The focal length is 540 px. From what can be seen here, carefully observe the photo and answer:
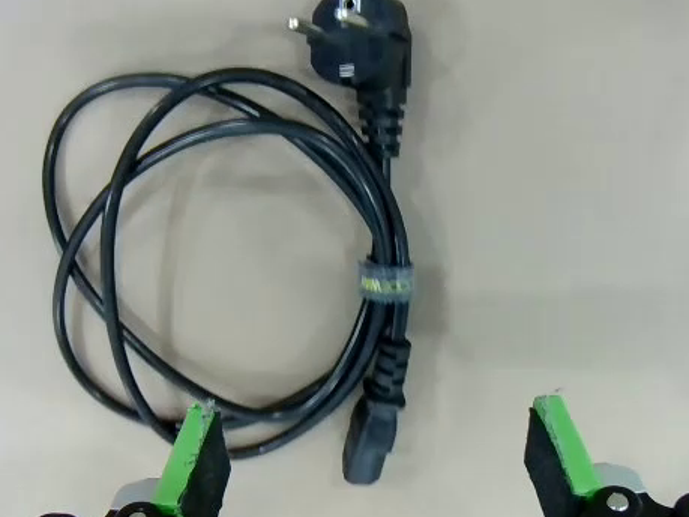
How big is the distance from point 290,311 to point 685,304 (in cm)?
17.4

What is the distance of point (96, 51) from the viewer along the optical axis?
8.33 inches

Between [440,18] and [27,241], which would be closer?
[440,18]

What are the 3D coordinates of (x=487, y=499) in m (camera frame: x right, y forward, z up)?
(0.067, 0.234, -0.114)

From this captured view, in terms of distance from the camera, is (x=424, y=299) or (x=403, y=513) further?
(x=403, y=513)

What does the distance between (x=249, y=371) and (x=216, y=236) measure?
60 mm

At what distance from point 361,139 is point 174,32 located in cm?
9.3

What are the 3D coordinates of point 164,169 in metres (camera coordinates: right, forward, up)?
(-0.076, 0.219, 0.038)

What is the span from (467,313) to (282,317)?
7.6 cm

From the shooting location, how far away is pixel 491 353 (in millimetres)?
220

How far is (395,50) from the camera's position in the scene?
17.4 centimetres

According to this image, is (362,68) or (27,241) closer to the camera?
(362,68)

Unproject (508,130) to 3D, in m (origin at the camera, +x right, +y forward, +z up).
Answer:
(0.063, 0.203, 0.051)

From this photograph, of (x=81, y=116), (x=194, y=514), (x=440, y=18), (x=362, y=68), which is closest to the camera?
(x=194, y=514)

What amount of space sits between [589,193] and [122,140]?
0.196 m

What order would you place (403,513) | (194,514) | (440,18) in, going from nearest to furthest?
(194,514)
(440,18)
(403,513)

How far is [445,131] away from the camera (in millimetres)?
205

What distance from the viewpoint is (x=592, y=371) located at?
0.714 feet

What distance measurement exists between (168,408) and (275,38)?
0.170 metres

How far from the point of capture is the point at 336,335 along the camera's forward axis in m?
0.225

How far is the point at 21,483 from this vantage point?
0.862 ft

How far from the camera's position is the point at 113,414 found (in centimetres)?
24.4

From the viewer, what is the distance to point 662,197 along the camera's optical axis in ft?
0.658
